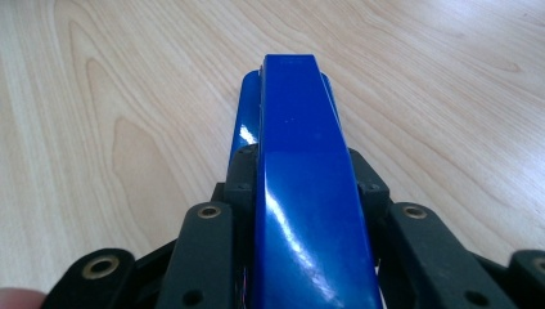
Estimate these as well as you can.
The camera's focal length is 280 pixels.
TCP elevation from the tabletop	1.9cm
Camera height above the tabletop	11.7cm
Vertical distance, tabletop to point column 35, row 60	0.0cm
